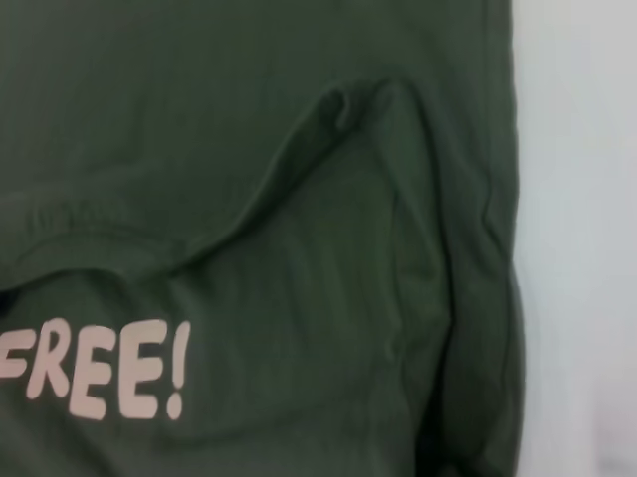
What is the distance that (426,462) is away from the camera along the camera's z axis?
256mm

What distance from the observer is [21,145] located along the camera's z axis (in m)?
0.456

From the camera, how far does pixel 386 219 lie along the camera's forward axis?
284 millimetres

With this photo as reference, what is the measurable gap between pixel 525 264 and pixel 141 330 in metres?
0.217

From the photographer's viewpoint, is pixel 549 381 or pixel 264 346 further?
pixel 264 346

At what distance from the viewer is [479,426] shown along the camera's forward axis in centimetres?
24.7

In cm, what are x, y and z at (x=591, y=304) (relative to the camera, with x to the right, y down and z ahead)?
(10.4, 2.5, 23.6)

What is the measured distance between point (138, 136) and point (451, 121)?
0.210 m

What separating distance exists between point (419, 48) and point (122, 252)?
0.698 ft

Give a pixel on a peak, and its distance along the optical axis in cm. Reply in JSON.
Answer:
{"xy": [368, 110], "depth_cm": 30.5}

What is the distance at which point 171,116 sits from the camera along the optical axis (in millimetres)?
379

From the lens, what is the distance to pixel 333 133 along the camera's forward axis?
0.304 meters

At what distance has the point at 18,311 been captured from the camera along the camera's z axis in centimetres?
41.3

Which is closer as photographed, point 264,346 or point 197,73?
point 264,346

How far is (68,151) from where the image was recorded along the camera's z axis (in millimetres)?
425

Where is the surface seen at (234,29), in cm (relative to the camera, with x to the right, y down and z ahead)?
(-5.5, -12.8, 36.8)

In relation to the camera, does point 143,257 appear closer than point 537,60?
No

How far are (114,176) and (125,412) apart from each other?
150 millimetres
